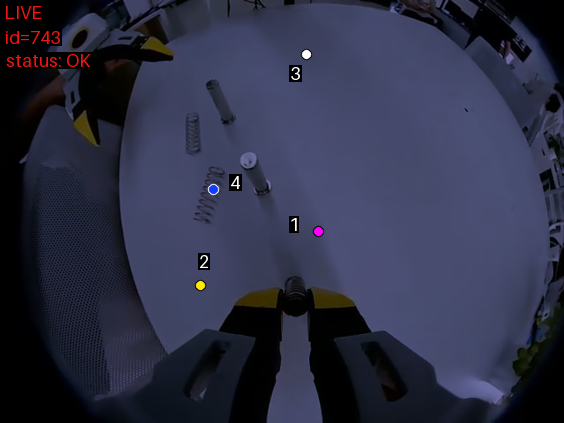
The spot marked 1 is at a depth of 156 millimetres.
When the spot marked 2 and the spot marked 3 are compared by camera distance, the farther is the spot marked 3.
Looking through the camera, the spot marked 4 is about 166 millimetres away.
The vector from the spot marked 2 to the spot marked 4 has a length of 90 millimetres.
